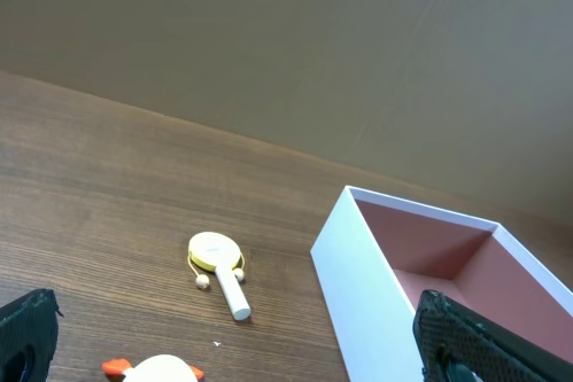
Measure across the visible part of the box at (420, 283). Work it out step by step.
True span ≈ 21.8 cm
Edges: (320, 283), (562, 283)
Span in pixels = 562 - 320 = 242 px
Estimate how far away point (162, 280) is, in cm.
31.4
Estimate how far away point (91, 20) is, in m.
0.523
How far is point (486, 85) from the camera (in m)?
0.579
